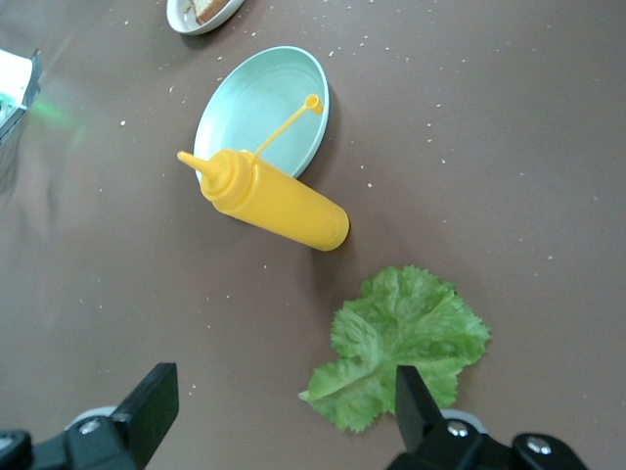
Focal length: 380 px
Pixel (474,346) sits 27.7 centimetres from the camera.
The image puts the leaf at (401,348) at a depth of 30.3 centimetres.
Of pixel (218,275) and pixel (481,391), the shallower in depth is pixel (481,391).
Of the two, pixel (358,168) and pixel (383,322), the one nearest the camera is pixel (383,322).
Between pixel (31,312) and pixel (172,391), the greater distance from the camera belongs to pixel (31,312).
